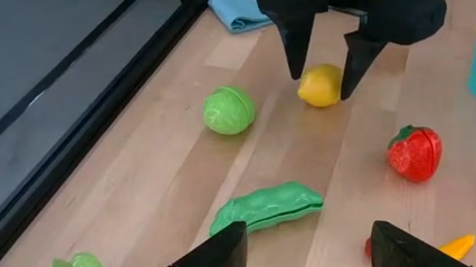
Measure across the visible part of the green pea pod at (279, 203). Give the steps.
Physical span ≈ 8.7 cm
Endpoints: (214, 222), (317, 193)
Apparent span = √((317 - 214)² + (222 - 193)²) = 107 px
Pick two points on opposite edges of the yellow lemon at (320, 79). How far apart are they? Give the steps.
Physical span ≈ 4.1 cm
Endpoints: (317, 106), (322, 65)
Apparent span = √((322 - 317)² + (106 - 65)²) = 41 px
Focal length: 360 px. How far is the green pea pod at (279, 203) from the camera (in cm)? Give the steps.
Distance from the camera = focal length × physical span / apparent span = 360 × 8.7 / 107 = 29.3 cm
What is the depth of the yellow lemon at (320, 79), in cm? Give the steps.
Distance from the camera = focal length × physical span / apparent span = 360 × 4.1 / 41 = 36.0 cm
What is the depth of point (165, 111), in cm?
39.6
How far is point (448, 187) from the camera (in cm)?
32.7
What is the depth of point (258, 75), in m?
0.427
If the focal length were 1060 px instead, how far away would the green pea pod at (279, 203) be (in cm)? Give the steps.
Distance from the camera = focal length × physical span / apparent span = 1060 × 8.7 / 107 = 86.2 cm
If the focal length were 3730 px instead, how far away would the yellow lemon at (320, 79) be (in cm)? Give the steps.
Distance from the camera = focal length × physical span / apparent span = 3730 × 4.1 / 41 = 373.0 cm
